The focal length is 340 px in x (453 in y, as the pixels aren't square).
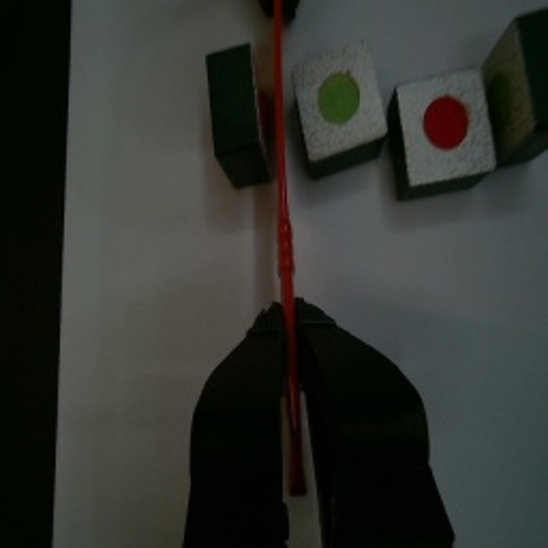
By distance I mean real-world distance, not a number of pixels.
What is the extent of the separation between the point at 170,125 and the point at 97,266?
2.75 inches

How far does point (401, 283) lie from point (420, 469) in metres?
0.096

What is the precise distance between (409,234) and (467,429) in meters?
0.071

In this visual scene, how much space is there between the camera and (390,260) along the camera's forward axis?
15.9cm

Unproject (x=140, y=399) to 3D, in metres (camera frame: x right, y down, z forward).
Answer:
(-0.070, 0.048, 0.172)

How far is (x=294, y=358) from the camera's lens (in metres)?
0.118

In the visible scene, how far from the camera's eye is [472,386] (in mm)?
151

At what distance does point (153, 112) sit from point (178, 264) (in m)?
0.066

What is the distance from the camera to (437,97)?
0.460 feet

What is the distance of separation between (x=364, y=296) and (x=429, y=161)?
5.2 cm

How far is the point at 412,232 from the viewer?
0.160 metres

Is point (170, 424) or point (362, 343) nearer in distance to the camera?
point (362, 343)

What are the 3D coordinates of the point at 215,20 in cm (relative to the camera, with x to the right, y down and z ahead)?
(-3.4, -10.5, 18.4)

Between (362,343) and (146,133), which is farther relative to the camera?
(146,133)

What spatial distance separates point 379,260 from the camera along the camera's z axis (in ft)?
0.524

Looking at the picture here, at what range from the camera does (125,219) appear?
181 millimetres

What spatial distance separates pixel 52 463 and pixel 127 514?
4.6cm

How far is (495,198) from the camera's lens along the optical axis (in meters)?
0.158

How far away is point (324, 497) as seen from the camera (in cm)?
10.1

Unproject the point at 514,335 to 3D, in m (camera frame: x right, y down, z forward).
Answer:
(0.109, 0.021, 0.152)

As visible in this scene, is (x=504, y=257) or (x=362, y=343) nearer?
(x=362, y=343)
